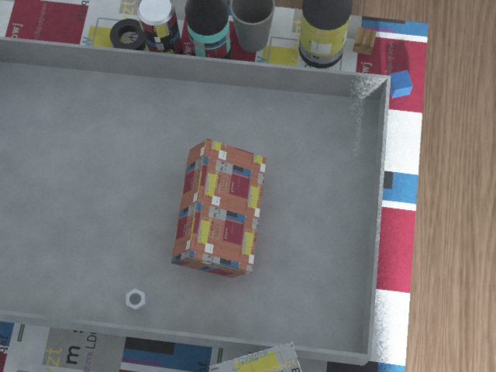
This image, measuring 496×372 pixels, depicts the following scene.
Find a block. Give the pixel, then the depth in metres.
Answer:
(400, 84), 1.163 metres

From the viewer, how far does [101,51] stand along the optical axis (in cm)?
114.2

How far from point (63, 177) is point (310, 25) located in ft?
1.378

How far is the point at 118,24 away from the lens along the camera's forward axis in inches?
47.83

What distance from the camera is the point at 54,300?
1.089 metres

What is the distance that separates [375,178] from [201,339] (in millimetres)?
340

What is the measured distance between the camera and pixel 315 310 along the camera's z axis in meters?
1.077

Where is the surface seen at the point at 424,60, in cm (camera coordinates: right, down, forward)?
(27.2, -19.3, 120.6)

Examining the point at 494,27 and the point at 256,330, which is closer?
the point at 256,330

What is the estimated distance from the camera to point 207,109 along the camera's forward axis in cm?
118.1

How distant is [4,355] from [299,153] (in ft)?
1.653

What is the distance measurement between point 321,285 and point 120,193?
0.319m

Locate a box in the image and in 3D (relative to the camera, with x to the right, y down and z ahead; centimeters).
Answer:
[219, 210], at (-3.8, 3.3, 104.3)

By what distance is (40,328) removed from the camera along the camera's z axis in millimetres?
1079

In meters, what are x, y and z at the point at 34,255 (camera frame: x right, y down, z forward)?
(-0.304, 0.099, 1.111)

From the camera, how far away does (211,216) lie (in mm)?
1034

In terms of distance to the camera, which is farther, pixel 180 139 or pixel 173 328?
pixel 180 139

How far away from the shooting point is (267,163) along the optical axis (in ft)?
3.774
